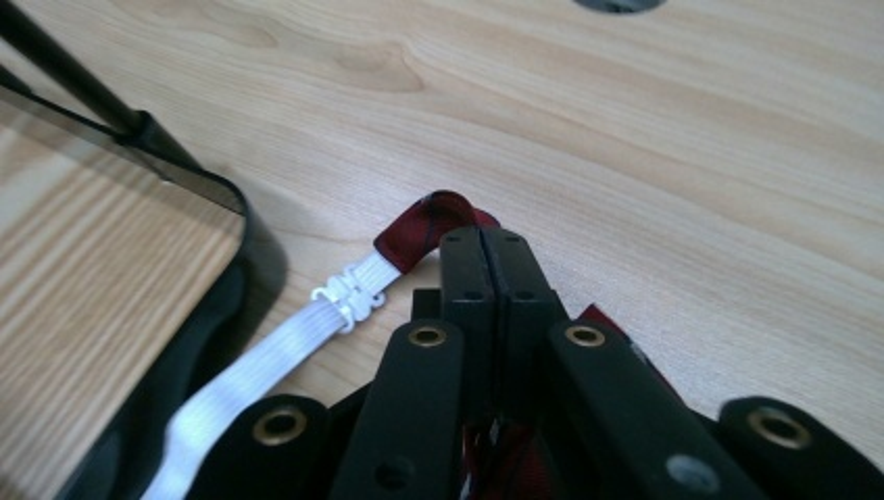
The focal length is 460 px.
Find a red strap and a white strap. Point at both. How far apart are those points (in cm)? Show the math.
Red strap: at (443, 213), depth ≈ 12.3 cm
White strap: at (345, 301), depth ≈ 13.3 cm
Gap in the image plane ≈ 3.8 cm
Depth gap = 13.3 - 12.3 = 1.0 cm
Straight-line distance = sqrt(gap in the image plane^2 + depth gap^2) = sqrt(3.8^2 + 1.0^2) = 3.9 cm
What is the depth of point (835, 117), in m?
0.154
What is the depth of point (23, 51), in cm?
10.1
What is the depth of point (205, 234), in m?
0.139
